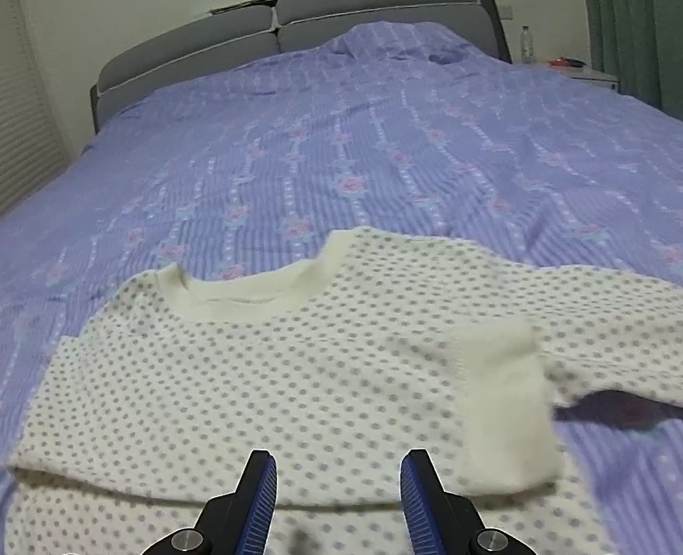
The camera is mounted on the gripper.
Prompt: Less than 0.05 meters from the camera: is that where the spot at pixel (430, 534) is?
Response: nope

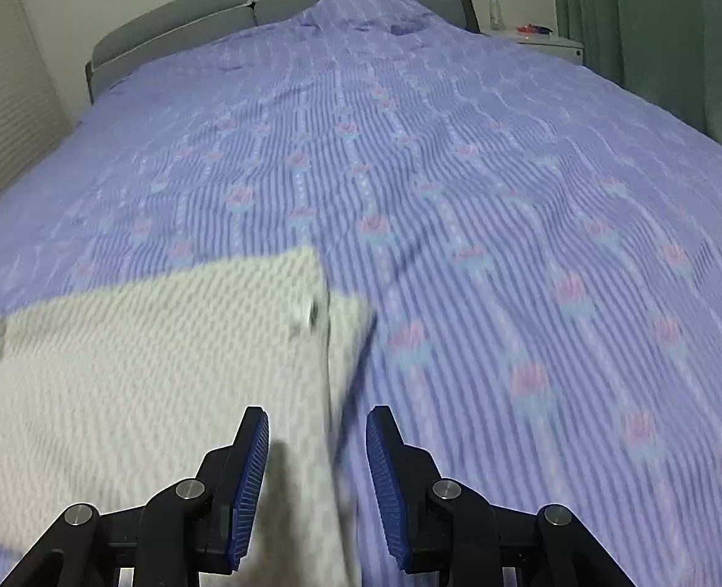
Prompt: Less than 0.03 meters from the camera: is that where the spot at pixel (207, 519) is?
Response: nope

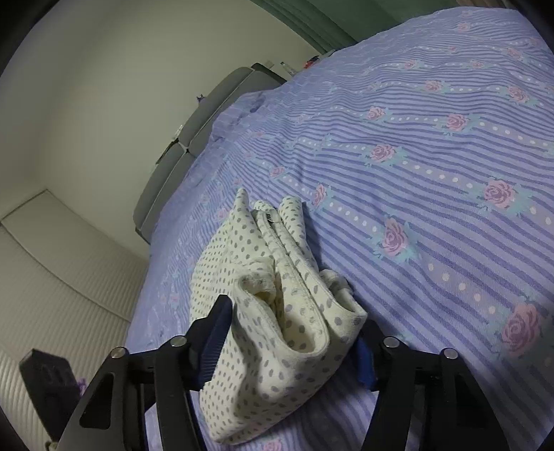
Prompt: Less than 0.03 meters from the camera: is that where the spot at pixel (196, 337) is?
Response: nope

